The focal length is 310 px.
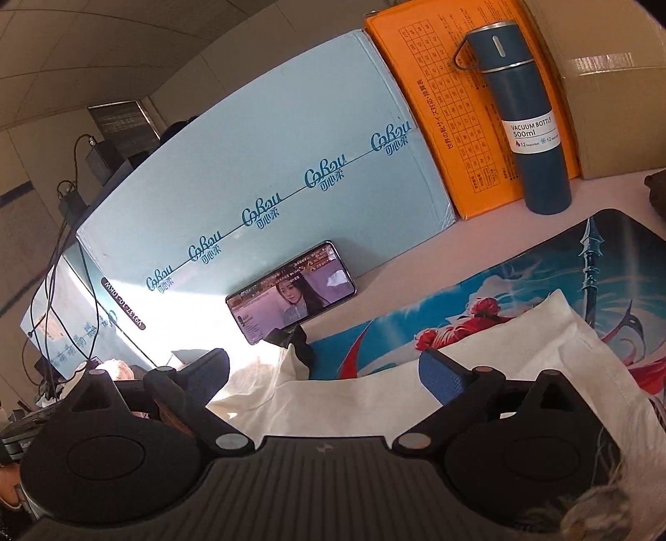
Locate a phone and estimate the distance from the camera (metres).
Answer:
[291,291], 0.386 metres

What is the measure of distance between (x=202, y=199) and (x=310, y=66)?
0.20 meters

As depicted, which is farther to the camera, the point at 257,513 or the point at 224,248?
the point at 224,248

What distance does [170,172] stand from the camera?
328 mm

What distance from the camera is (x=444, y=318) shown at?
266 millimetres

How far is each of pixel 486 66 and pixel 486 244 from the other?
0.654 ft

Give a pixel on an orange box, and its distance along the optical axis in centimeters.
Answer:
(449,108), 30.6 centimeters

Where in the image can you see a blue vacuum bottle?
(529, 125)

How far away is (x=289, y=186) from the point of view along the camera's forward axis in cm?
34.8

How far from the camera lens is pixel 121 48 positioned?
5.999ft

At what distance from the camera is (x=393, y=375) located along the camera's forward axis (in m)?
0.24

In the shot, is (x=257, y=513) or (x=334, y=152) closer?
(x=257, y=513)

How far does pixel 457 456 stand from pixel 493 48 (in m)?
0.33

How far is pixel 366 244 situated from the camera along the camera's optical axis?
388 millimetres

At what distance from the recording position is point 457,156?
337mm

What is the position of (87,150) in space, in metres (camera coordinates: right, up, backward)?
(-2.403, 1.302, -2.304)

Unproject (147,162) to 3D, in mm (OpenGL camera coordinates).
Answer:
(-214, 140, -319)

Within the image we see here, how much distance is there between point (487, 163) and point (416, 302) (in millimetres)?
204

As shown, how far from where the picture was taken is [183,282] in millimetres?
394

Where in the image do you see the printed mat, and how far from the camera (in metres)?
(541, 275), 0.233 metres

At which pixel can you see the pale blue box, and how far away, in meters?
[258, 166], 0.335 meters

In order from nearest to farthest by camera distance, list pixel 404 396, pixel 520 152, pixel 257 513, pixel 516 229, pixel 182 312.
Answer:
pixel 257 513
pixel 404 396
pixel 520 152
pixel 516 229
pixel 182 312
